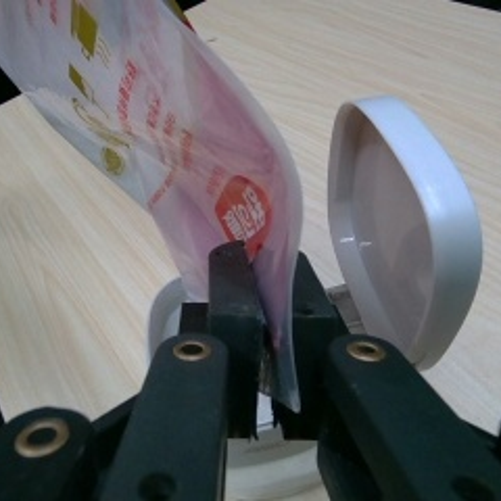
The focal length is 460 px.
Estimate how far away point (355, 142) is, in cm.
15.6
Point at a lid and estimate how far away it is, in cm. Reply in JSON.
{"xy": [422, 222], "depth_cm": 10.6}
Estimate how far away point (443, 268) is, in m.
0.103
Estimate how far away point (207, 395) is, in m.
0.062
